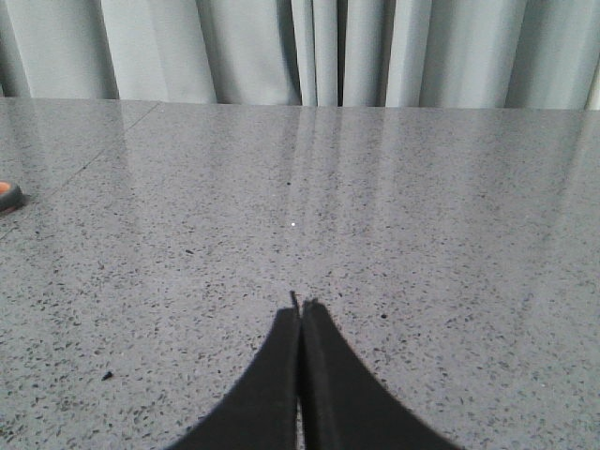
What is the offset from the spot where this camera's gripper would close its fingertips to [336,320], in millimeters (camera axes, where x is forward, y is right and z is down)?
(116, 16, 21)

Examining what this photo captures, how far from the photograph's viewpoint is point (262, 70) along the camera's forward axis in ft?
2.04

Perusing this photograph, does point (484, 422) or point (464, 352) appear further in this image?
point (464, 352)

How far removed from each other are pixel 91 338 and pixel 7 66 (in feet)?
1.85

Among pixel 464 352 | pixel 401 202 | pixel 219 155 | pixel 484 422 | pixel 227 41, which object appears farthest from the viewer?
pixel 227 41

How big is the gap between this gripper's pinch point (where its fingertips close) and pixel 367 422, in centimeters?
5.1

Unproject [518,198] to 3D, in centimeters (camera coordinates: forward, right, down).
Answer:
(36.4, 16.9, -1.3)

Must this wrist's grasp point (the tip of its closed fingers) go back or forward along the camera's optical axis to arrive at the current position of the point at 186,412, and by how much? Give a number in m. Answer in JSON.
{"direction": "forward", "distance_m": 0.067}

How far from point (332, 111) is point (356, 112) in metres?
0.03

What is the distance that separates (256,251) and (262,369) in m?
0.20

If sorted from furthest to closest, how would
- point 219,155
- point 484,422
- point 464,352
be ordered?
point 219,155
point 464,352
point 484,422

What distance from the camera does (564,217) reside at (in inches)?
13.27

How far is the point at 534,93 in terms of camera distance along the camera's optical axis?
2.064 ft

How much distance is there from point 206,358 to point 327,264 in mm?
96

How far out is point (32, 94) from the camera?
0.62 m

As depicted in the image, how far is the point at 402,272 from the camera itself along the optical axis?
0.27 meters

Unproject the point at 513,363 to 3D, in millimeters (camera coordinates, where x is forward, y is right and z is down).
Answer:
(210, 95, 67)

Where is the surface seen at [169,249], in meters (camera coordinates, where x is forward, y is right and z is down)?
(0.288, -0.084, 0.022)

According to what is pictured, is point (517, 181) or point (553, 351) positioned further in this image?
point (517, 181)

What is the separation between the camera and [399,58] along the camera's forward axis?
60.2cm

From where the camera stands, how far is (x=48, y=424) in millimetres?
178

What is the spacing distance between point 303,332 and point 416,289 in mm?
173

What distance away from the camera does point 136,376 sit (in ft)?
0.66

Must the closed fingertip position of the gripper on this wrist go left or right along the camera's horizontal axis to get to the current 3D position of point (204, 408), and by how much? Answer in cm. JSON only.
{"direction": "left", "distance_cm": 4.0}

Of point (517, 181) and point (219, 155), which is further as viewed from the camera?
point (219, 155)

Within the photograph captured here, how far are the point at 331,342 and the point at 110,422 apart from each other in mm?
130

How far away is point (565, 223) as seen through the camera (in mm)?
328
